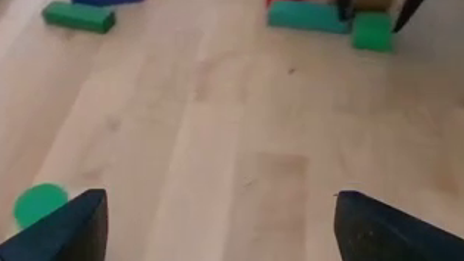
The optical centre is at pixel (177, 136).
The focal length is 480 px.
- Relative to the camera, where is the green bar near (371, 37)? Axes are x right, y down, z forward; units are centimetres.
= (16.3, -8.2, 39.8)
